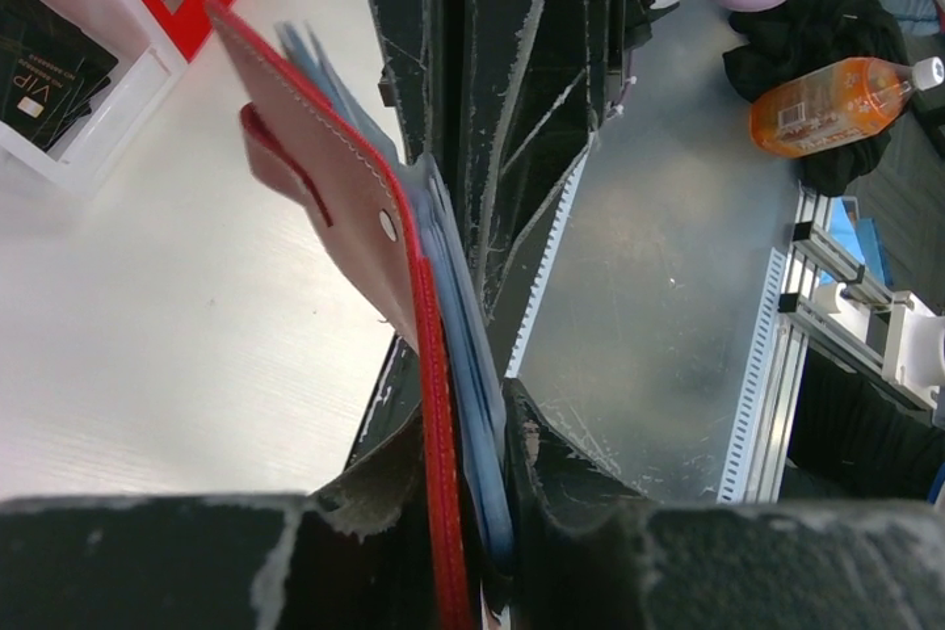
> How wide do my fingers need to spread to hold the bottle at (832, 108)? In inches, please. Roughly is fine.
4 inches
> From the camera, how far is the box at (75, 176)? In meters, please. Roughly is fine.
0.34 meters
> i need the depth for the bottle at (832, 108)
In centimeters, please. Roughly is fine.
67 centimeters
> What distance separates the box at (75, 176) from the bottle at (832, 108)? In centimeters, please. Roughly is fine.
76 centimeters
